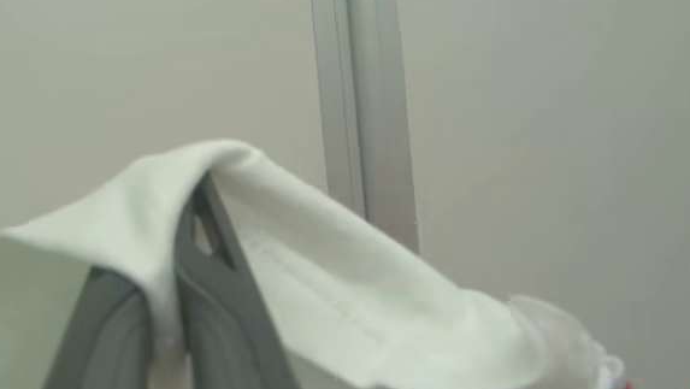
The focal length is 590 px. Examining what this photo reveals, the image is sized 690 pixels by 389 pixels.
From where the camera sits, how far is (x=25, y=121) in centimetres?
34.7

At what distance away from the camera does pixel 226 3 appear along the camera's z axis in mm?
394

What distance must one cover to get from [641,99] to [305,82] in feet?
0.937

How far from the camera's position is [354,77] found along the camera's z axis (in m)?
0.433

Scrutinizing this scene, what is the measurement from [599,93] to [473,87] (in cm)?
11.4

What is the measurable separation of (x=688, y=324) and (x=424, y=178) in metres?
0.268

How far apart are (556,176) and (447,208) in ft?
0.322

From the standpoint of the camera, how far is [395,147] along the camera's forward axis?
0.450 meters

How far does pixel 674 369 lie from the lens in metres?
0.572

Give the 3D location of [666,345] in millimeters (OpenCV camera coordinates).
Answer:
(253, 120, 567)

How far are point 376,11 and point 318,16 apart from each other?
41mm

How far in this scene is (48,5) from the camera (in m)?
0.345

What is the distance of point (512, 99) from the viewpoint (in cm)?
49.2

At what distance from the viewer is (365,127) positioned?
439mm

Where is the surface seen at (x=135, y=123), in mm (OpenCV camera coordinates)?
(-138, -47, 377)

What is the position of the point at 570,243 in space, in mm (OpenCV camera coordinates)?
(169, 36, 523)

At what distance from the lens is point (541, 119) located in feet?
1.655

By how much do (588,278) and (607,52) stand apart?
0.591ft
